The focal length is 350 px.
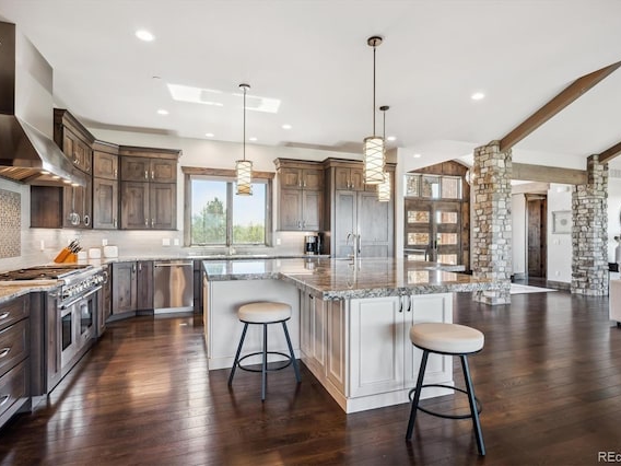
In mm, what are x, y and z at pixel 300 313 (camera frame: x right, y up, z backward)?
(-100, -796, -3504)

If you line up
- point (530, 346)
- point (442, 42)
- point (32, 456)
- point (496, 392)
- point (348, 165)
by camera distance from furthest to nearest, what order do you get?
point (348, 165) → point (530, 346) → point (442, 42) → point (496, 392) → point (32, 456)

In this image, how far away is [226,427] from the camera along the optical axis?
2.31 meters

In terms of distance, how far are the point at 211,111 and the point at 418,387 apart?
14.5ft

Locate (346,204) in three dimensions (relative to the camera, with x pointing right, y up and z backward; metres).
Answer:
(0.65, 0.52, -6.39)

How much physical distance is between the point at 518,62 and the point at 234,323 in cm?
411

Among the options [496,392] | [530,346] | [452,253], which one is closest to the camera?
[496,392]

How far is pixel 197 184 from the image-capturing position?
6327 mm

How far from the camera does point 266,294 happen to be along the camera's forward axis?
135 inches

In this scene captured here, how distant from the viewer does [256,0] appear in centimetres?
272

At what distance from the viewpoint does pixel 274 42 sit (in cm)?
330

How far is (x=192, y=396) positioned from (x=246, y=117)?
389 cm

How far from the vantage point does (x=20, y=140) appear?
9.16 feet

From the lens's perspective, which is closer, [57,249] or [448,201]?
[57,249]

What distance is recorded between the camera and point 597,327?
15.6 ft

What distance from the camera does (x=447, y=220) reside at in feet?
32.4

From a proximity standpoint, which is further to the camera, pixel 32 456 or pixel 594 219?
pixel 594 219

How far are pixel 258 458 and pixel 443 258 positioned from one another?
29.1 ft

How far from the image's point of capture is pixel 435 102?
4.80 metres

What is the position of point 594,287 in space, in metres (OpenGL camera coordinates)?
(5.87, -1.12, -7.16)

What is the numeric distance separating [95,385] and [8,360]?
31.7 inches

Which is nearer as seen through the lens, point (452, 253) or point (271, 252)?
point (271, 252)

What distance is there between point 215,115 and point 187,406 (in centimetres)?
398
